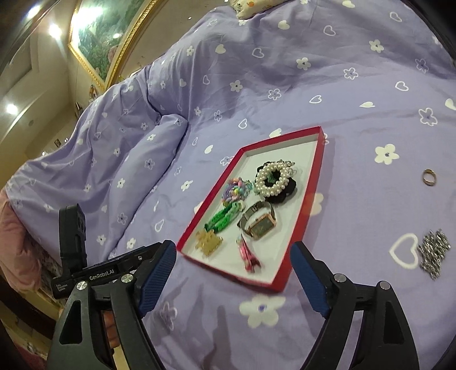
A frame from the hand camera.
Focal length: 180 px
### camera to the red-rimmed shallow box at <310, 199> distance pls
Reply in plain English.
Relative to the camera, the red-rimmed shallow box at <310, 199> sits at a depth of 0.209 m.

### The amber clip at <209, 242> — how wide is it in reality? Reply in plain English.
Width-wise, the amber clip at <209, 242> comes in at 0.042 m.

### How far is the amber clip at <209, 242> located from the watch at <259, 223>? Reply in plain English.
Between the amber clip at <209, 242> and the watch at <259, 223>, the distance is 0.090 m.

### Let me check the distance from the red-rimmed shallow box at <310, 199> to the pink clip at <249, 255>. Reply in plain English.
The distance from the red-rimmed shallow box at <310, 199> to the pink clip at <249, 255> is 0.104 m.

### What's the distance from my viewpoint to the pearl scrunchie at <272, 177>? Reply in plain English.
From where the picture was taken, the pearl scrunchie at <272, 177> is about 0.274 m away.

